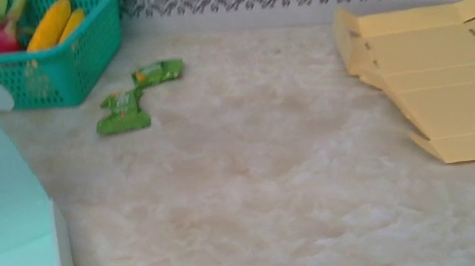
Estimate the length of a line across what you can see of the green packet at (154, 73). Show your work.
Physical size: about 7.6 cm
Edges: (133, 80), (183, 65)
Size in the image = sqrt((183 - 133)^2 + (80 - 65)^2) = 52 px
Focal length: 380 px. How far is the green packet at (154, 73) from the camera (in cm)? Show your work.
Distance from the camera = focal length * physical size / size in the image = 380 * 7.6 / 52 = 55.5 cm
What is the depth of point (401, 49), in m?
0.525
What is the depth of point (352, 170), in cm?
38.6
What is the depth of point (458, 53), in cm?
49.6
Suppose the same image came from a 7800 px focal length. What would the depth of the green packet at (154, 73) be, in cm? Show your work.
Distance from the camera = focal length * physical size / size in the image = 7800 * 7.6 / 52 = 1140.0 cm
